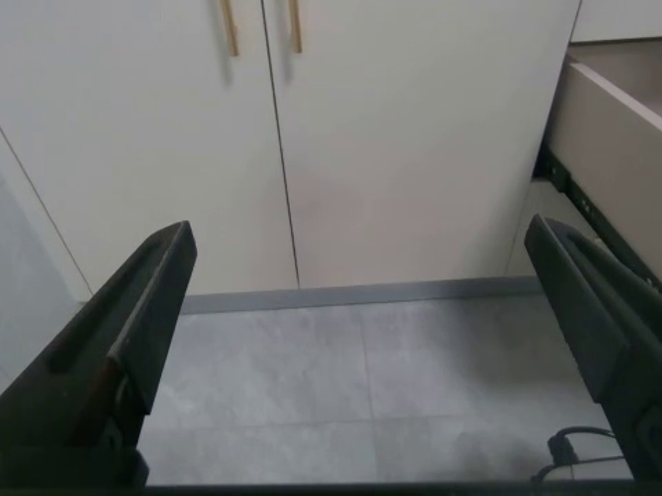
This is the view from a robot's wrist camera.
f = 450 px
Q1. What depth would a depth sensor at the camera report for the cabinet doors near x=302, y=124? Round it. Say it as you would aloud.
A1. Sixty-six centimetres

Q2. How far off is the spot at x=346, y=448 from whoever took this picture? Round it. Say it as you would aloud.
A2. Seventy-six centimetres

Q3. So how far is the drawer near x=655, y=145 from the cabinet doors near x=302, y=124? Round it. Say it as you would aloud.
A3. Forty-four centimetres

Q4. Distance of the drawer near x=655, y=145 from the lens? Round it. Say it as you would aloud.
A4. Fifty centimetres

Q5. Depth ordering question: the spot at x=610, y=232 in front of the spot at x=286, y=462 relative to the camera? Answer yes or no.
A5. Yes

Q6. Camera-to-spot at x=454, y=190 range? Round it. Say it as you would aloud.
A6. Seventy-six centimetres

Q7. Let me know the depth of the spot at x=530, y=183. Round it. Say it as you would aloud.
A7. Seventy-six centimetres

